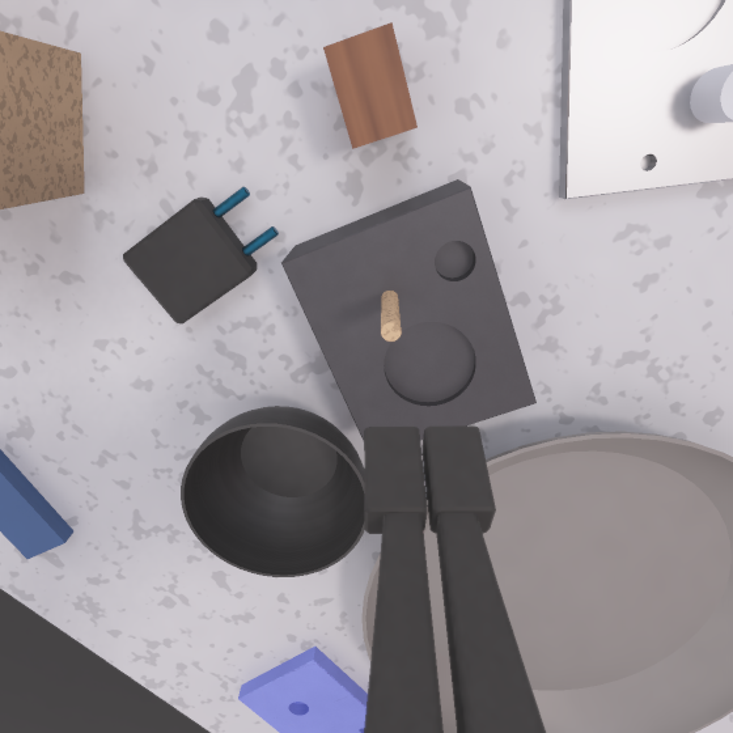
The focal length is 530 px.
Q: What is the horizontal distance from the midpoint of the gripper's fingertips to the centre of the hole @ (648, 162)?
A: 10.4 cm.
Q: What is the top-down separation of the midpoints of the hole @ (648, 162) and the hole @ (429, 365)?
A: 11.2 cm.
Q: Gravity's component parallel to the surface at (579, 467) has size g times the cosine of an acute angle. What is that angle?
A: 90°.
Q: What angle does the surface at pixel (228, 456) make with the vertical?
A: 40°.
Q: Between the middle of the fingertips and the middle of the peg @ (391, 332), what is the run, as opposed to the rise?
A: 0.8 cm.
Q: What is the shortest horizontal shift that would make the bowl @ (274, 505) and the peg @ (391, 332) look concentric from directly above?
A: 10.4 cm.
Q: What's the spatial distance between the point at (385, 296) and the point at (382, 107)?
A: 6.3 cm.
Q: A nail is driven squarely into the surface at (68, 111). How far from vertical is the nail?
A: 90°.
